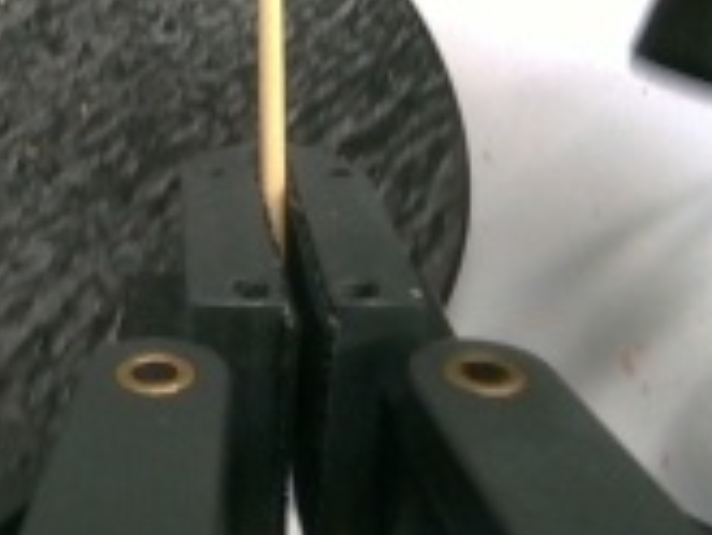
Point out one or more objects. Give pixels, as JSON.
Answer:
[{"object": "thin wooden skewer", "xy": [269, 23]}]

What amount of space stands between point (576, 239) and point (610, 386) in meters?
0.041

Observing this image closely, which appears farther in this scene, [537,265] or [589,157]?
[589,157]

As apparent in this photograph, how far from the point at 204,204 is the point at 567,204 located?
180mm

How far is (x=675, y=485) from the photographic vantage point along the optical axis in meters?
0.220

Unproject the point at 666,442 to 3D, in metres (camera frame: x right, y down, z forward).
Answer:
(0.065, 0.037, 0.226)

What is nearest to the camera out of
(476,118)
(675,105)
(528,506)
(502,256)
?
(528,506)

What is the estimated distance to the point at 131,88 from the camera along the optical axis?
19.6 centimetres

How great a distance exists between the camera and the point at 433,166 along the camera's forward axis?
208 millimetres

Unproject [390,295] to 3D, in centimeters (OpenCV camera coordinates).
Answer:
(0.2, 0.2, 7.8)

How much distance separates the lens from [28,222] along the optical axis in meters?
0.165

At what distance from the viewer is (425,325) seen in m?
0.079

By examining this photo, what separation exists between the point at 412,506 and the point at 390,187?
0.130 m

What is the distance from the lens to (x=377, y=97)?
8.57 inches

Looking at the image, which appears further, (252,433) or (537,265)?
(537,265)

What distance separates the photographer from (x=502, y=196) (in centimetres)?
24.7

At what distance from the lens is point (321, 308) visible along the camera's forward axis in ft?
0.259
